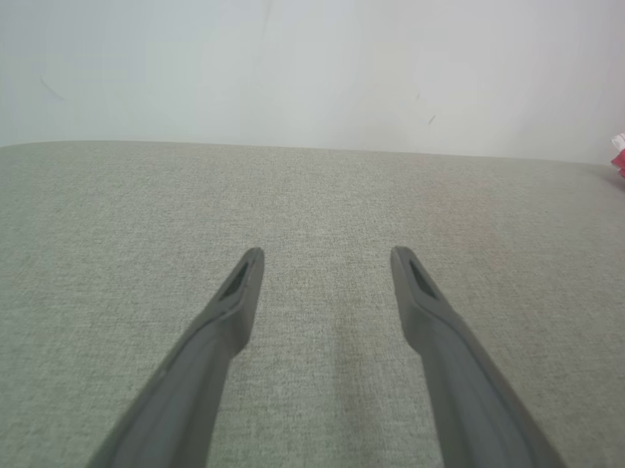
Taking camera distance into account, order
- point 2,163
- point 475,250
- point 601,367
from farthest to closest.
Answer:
point 2,163 → point 475,250 → point 601,367

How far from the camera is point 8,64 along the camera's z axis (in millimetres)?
436

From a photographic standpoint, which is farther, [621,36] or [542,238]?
[621,36]

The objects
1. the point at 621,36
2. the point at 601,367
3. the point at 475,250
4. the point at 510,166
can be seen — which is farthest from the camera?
the point at 621,36

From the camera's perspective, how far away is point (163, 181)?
272mm

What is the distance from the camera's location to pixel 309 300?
0.173m

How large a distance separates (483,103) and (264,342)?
0.563 m

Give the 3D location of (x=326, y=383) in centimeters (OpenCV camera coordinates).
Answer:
(0.7, 6.8, 13.9)

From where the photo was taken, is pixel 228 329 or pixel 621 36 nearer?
pixel 228 329

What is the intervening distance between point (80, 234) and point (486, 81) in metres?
0.591

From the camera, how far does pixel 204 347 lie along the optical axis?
0.069 metres

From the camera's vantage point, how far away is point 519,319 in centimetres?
17.1

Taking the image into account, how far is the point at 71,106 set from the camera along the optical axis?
477mm

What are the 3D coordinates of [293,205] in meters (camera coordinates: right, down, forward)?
(-0.015, -0.023, 0.247)

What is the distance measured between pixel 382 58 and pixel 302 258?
41.4cm

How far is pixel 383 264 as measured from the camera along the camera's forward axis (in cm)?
19.8

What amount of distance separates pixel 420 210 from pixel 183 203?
0.616 ft

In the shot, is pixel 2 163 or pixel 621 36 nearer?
pixel 2 163

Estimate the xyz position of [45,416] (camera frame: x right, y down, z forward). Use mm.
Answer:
(-110, 75, 122)

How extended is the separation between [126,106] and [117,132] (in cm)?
4.6

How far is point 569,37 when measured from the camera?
47.1 cm

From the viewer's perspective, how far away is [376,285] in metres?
0.184

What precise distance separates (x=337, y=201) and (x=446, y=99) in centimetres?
38.7
